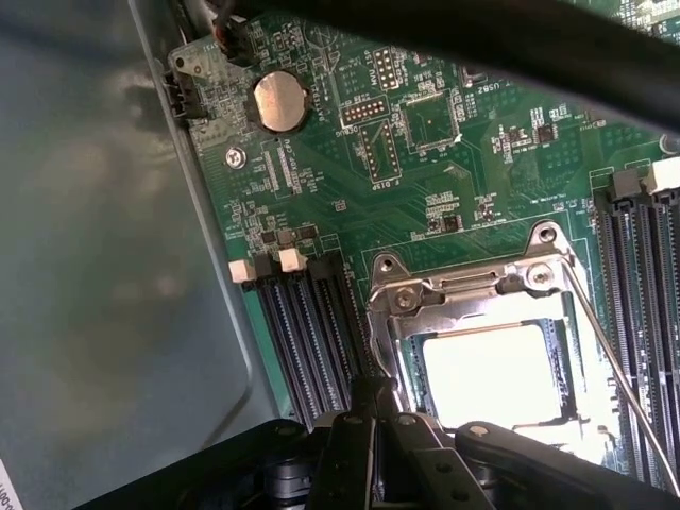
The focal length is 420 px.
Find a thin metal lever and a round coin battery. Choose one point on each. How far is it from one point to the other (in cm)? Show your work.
Thin metal lever: pixel (616, 368), depth: about 14.4 cm
Round coin battery: pixel (278, 103), depth: about 14.6 cm
Difference in the image plane: about 15.0 cm
Depth difference = 14.6 - 14.4 = 0.2 cm
Total distance = sqrt(difference in the image plane^2 + depth difference^2) = sqrt(15.0^2 + 0.2^2) = 15.0 cm
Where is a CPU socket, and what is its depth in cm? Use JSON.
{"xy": [478, 292], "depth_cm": 14.5}
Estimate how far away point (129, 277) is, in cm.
12.5
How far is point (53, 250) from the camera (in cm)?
10.3
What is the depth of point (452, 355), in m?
0.152
